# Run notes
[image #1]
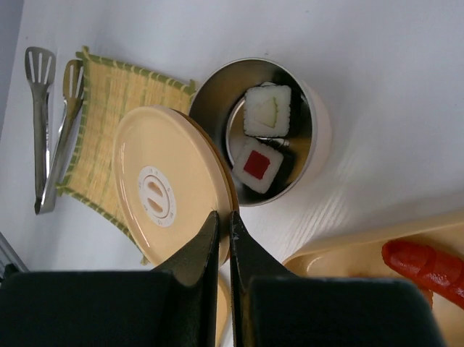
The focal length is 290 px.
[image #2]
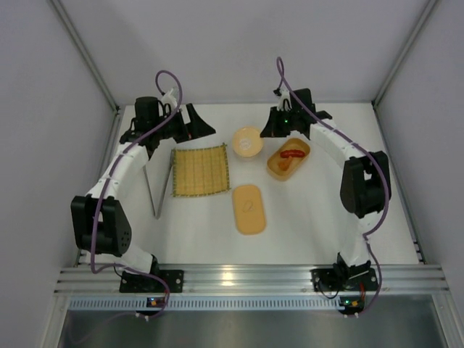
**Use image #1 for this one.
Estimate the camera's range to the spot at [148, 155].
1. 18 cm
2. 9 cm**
1.

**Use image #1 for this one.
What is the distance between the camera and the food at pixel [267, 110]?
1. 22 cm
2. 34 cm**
1.

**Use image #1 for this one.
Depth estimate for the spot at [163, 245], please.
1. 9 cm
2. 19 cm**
2.

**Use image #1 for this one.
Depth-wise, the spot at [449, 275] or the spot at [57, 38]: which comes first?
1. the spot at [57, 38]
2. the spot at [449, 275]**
2.

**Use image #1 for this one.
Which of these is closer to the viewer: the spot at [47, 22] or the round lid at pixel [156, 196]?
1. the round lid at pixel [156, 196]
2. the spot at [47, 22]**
1.

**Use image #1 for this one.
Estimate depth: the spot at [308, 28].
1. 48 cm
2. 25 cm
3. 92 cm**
2.

